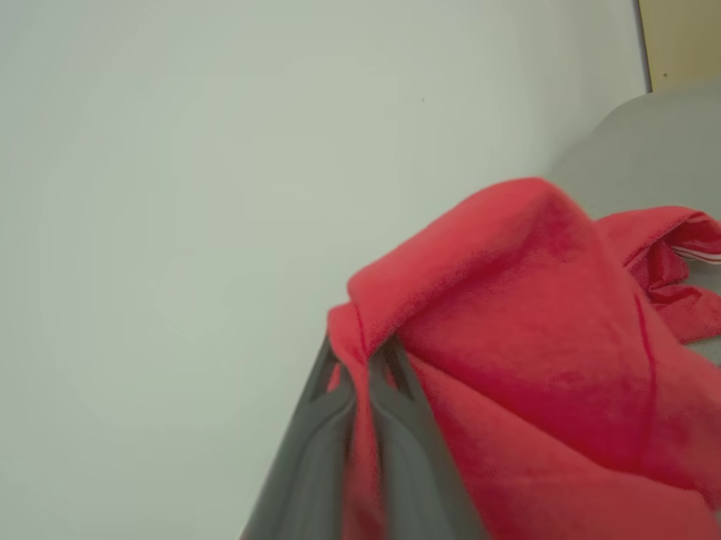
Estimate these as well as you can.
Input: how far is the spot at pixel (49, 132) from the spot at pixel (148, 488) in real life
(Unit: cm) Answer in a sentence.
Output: A string stretched from the spot at pixel (148, 488) to the spot at pixel (49, 132) would measure 38.2 cm.
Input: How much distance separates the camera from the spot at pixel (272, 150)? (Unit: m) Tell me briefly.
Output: The depth of the spot at pixel (272, 150) is 0.569 m.
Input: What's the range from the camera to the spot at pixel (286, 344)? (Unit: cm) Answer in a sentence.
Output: In camera coordinates, the spot at pixel (286, 344) has a depth of 59.5 cm.
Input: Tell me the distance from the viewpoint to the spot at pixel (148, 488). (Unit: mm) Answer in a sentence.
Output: The camera is separated from the spot at pixel (148, 488) by 478 mm.
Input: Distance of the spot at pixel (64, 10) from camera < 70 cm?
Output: yep
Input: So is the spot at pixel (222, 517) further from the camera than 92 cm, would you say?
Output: nope
